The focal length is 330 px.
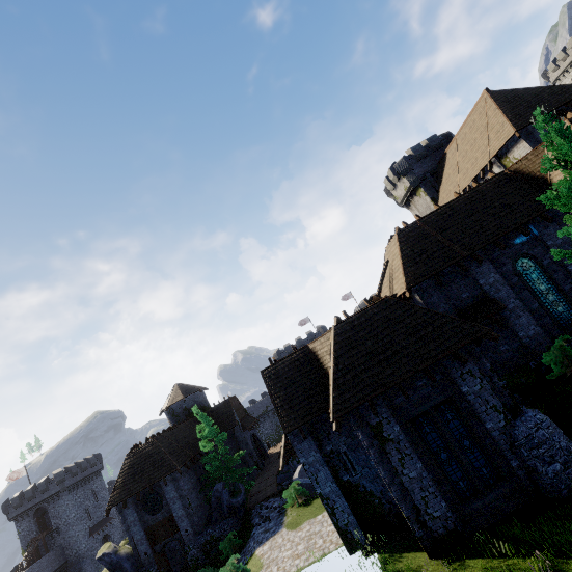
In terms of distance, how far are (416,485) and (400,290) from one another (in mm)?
9145

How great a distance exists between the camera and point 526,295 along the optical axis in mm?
16855

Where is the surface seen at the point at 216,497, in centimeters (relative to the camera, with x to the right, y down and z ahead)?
(-585, 1770, 2750)

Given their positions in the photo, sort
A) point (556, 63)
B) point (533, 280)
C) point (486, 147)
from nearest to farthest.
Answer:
point (533, 280) → point (486, 147) → point (556, 63)

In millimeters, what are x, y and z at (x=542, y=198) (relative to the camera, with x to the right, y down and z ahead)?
(8728, -2972, 11716)

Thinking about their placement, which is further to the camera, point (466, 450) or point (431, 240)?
point (431, 240)

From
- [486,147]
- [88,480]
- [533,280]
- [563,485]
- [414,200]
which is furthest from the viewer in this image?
[88,480]

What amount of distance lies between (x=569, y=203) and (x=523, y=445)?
862 cm

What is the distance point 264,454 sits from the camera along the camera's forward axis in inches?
1692

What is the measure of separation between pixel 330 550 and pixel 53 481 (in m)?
58.7

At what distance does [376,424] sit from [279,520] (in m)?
15.1

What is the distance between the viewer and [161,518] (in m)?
27.3

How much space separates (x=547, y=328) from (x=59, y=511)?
7103 centimetres

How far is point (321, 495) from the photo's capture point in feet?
51.1

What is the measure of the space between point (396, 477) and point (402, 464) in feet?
1.93

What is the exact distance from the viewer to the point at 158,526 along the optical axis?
88.9 feet

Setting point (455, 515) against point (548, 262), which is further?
point (548, 262)

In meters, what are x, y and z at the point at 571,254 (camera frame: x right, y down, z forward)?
(9.42, -1.02, 11.39)

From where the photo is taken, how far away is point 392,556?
13538mm

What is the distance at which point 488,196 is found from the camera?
62.2 ft

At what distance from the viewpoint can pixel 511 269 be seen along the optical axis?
1716cm

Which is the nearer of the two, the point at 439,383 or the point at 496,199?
the point at 439,383

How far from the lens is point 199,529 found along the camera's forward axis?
26756 millimetres
